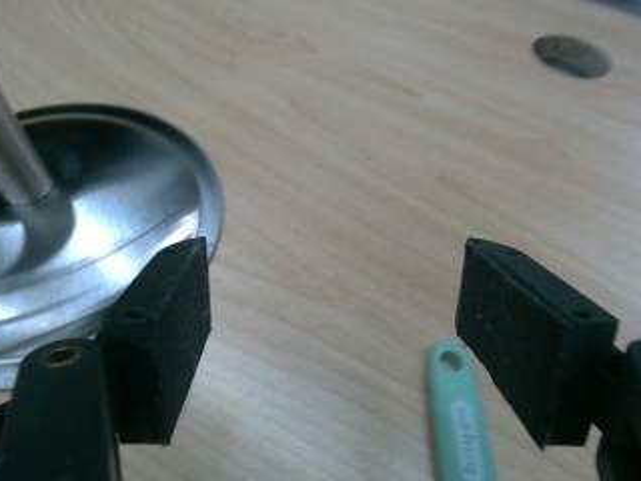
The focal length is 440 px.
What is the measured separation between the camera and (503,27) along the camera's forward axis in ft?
1.012

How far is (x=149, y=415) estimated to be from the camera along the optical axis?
0.226ft

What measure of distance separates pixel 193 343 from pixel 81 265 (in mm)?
105

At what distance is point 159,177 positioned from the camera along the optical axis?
7.68 inches

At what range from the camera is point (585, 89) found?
0.273m

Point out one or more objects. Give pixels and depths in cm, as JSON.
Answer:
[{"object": "thin mint-green handle", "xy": [459, 411], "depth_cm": 14.4}, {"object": "wooden table", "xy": [395, 159], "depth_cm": 22.2}]

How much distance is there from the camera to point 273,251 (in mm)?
183

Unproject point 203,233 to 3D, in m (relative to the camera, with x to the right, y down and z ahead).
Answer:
(-0.049, -0.003, 0.181)

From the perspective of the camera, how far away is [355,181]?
0.692 feet

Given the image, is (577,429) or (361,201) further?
(361,201)

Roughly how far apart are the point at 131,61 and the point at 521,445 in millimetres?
270

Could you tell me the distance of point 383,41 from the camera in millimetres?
285

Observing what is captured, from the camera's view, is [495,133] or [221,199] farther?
[495,133]

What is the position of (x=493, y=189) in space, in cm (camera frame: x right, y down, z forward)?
(8.4, -2.5, 21.7)

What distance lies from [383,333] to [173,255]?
10.0 cm

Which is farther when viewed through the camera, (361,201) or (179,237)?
(361,201)

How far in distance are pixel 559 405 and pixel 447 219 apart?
0.446 feet

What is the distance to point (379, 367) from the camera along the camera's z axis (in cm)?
15.9
